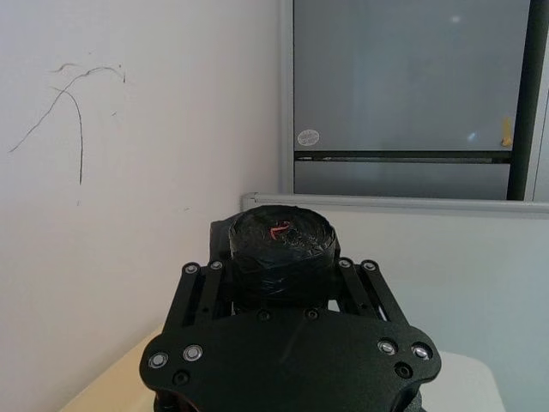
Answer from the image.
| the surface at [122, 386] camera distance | 413 mm. |
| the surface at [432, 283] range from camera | 723 mm. |
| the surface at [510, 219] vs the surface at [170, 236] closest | The surface at [170, 236]. |
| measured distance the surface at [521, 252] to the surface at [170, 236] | 679 mm. |
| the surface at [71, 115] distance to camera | 381 mm. |
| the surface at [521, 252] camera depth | 672 mm. |
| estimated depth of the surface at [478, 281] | 700 mm. |
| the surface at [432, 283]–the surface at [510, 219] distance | 201 mm. |
